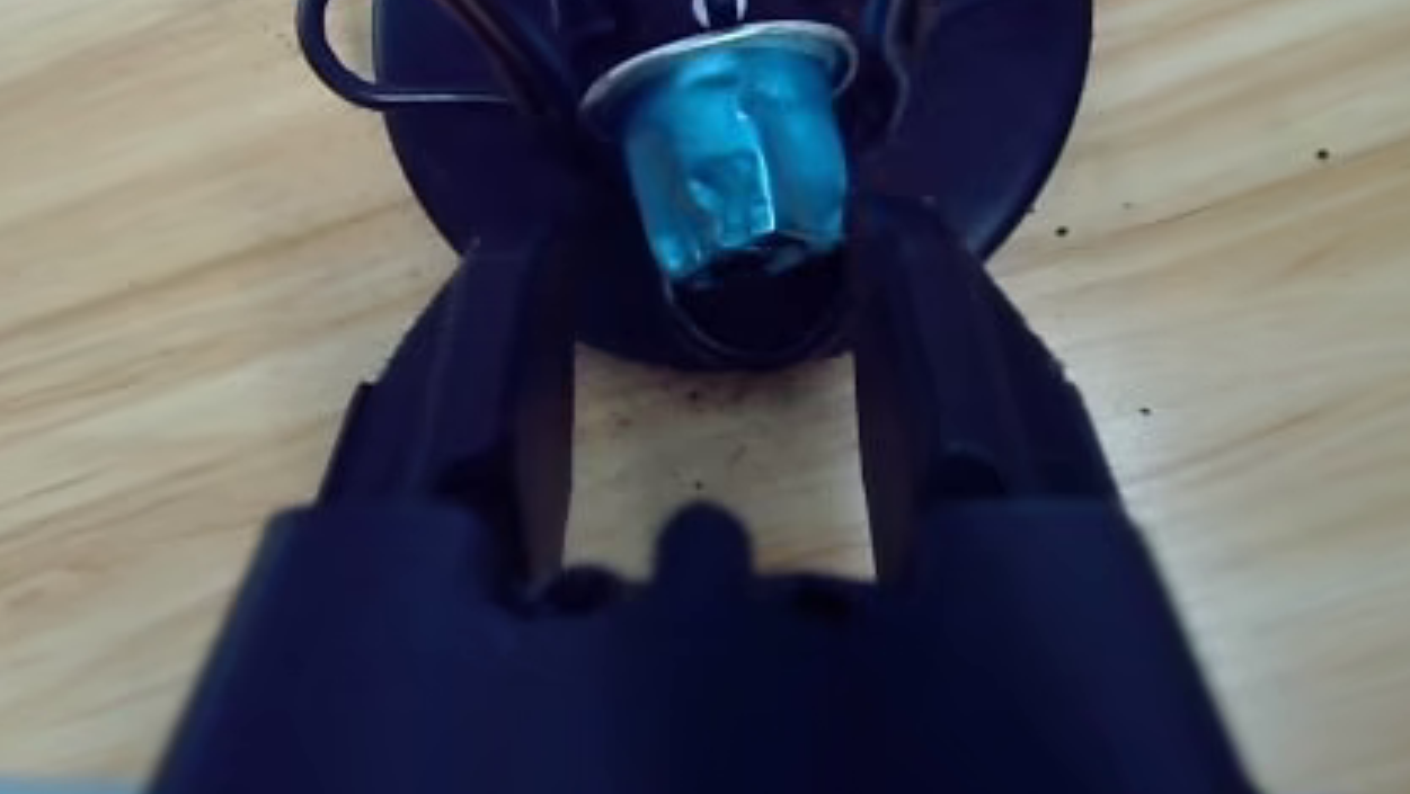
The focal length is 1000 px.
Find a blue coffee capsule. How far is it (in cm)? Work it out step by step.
Position in the image: (728, 180)
Endpoints: (704, 35), (782, 269)
Size in pixels = √((782 − 704)² + (269 − 35)²) = 247 px
Physical size ≈ 3.0 cm
Depth = focal length × physical size / size in pixels = 1000 × 3.0 / 247 = 12.1 cm
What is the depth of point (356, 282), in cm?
16.3
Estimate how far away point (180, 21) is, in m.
0.17
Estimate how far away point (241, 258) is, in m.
0.17
